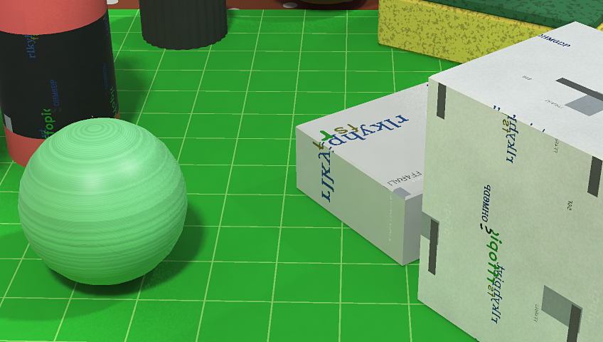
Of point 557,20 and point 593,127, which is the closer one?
point 593,127

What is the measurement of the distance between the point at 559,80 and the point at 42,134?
0.706 feet

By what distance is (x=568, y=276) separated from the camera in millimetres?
302

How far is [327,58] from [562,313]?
0.26 metres

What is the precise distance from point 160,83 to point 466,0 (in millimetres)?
150

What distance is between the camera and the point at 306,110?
19.19 inches

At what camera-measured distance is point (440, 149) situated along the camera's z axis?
329mm

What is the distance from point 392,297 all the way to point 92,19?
16.2 cm

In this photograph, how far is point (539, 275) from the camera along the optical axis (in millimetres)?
312

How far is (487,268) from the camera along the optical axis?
1.081ft

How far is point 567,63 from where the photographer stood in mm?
328

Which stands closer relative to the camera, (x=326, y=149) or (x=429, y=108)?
(x=429, y=108)

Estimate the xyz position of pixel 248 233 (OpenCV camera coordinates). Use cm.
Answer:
(-2.0, 2.3, 40.2)

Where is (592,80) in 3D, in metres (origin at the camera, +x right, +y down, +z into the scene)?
(0.086, -0.027, 0.318)

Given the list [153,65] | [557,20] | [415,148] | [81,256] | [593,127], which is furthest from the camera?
[153,65]

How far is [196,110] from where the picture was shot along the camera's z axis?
0.49 meters

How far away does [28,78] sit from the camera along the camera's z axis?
16.64 inches
